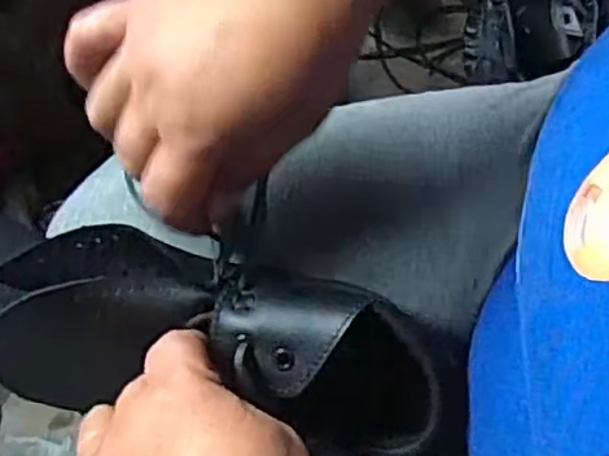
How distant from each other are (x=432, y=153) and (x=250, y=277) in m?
0.104

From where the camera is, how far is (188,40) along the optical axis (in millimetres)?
263

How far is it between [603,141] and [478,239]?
112mm

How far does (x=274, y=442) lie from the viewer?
25.4cm

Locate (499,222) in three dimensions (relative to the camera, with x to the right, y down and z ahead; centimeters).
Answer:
(9.0, -0.3, 33.7)

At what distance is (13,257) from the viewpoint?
30.2cm

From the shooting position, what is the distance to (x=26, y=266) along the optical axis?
0.305 metres

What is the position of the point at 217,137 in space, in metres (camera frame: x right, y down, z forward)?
(-0.031, -0.033, 0.267)

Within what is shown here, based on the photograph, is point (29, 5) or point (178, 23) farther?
point (29, 5)

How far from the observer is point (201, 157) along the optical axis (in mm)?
271

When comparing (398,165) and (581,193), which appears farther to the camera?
(398,165)

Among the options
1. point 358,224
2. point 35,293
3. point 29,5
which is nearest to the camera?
point 35,293

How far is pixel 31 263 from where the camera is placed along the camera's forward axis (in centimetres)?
30.6

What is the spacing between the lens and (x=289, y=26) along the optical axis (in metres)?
0.252

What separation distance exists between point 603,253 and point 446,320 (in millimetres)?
123

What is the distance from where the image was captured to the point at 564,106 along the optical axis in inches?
10.57

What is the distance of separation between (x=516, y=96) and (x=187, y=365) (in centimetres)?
20.9

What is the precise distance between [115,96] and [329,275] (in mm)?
124

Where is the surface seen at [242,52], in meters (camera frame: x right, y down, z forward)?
(-0.021, -0.061, 0.254)

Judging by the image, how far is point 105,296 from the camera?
31.6 centimetres

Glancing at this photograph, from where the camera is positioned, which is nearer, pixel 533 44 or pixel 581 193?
pixel 581 193

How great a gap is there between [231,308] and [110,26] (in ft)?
0.408

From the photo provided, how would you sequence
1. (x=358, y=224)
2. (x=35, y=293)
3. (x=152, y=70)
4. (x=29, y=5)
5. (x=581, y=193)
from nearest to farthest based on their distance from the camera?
(x=581, y=193) → (x=152, y=70) → (x=35, y=293) → (x=358, y=224) → (x=29, y=5)
